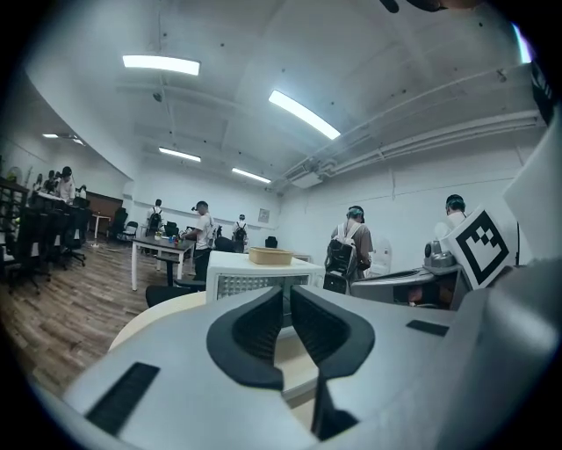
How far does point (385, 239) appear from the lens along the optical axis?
2.000 m

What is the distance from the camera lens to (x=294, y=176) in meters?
3.596

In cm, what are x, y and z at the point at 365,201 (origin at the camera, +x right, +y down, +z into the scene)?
(177.5, -43.4, 253.2)

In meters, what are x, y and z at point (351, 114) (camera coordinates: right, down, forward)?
(1.297, -2.014, 1.903)

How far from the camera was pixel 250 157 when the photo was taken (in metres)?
3.678

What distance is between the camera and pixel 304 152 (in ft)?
9.654

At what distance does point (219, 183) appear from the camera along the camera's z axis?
420.6 cm

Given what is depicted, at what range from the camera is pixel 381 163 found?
2.291m

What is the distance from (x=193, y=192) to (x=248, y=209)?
6.395ft

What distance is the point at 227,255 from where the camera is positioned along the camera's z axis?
48.6 cm

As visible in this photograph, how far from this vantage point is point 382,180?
2256 millimetres

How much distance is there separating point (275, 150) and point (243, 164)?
43.98 inches

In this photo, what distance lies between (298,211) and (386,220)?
2.753 meters

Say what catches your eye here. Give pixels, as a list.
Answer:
- oven [255,282]

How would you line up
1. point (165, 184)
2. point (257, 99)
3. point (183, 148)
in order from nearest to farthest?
1. point (257, 99)
2. point (183, 148)
3. point (165, 184)

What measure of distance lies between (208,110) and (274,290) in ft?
10.420

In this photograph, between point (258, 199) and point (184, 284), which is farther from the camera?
point (258, 199)

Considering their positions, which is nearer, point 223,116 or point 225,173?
point 223,116
